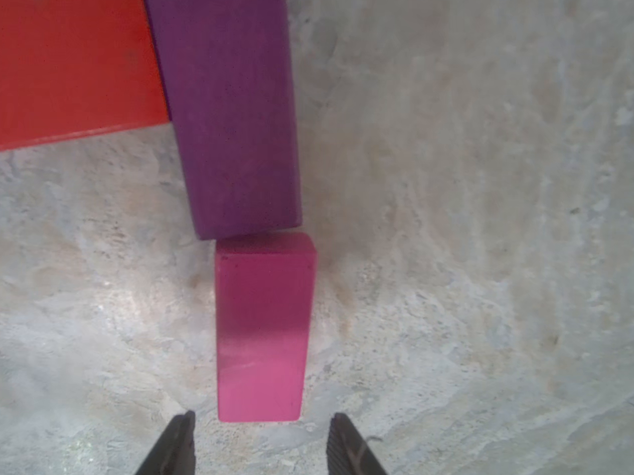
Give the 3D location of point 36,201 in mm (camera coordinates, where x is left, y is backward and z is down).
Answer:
(84, -87, -10)

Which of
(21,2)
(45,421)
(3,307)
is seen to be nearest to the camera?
(21,2)

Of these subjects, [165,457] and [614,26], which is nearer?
[165,457]

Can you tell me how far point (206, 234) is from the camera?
0.086 m

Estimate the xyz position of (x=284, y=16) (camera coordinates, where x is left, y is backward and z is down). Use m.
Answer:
(0.008, -0.072, -0.044)

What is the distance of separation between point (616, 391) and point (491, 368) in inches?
2.39

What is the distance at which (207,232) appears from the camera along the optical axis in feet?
0.282

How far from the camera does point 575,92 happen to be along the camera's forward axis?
0.110 meters

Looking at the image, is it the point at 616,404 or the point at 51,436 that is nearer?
the point at 51,436

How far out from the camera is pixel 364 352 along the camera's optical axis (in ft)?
0.436

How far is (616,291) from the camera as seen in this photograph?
14.3 cm

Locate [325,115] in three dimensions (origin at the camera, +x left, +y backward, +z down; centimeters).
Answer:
(-0.1, -9.7, -3.2)

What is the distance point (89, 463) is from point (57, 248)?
3.74 inches

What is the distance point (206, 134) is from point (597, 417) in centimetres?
20.0

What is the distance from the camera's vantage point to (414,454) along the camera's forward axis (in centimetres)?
16.1

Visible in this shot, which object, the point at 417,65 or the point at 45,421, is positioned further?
the point at 45,421

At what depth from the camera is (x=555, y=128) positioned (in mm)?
113

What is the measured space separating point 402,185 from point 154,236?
7.9 centimetres

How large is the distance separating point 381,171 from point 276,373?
0.067 m

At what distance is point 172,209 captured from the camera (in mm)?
97

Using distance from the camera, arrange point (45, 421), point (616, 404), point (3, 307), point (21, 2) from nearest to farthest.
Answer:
point (21, 2) → point (3, 307) → point (45, 421) → point (616, 404)

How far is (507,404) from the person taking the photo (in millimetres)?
158

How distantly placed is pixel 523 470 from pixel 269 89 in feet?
0.653
